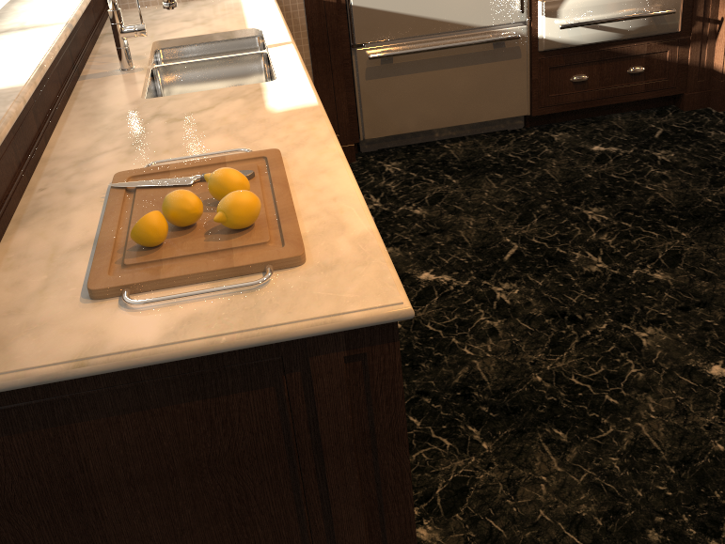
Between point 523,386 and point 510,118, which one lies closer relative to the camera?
point 523,386

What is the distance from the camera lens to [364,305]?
134 centimetres

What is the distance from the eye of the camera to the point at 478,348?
2762 mm

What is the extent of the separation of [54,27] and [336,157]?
1.26m

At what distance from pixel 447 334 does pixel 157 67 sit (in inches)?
54.5

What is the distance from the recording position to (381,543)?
1.61 m

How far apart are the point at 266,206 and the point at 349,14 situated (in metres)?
2.49

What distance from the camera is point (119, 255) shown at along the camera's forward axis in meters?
1.55

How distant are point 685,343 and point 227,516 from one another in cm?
173

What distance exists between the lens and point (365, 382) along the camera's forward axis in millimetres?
1424

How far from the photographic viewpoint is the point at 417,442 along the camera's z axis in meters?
2.40

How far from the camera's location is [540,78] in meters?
4.23

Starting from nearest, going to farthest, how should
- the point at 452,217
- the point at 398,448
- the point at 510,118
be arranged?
the point at 398,448
the point at 452,217
the point at 510,118

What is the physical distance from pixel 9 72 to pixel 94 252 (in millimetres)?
834

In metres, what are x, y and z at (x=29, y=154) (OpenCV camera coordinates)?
(-0.81, -0.29, 2.00)

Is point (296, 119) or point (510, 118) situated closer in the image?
point (296, 119)

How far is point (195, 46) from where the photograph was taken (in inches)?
124

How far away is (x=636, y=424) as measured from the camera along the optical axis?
238 centimetres

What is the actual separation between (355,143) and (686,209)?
5.54ft

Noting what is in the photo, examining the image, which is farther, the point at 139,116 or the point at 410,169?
the point at 410,169

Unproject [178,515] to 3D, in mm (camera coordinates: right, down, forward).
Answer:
(-327, 431, 1508)

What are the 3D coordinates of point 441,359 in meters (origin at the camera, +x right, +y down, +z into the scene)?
(0.26, 0.28, 2.73)

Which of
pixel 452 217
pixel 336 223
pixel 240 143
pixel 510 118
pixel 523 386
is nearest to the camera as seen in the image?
pixel 336 223
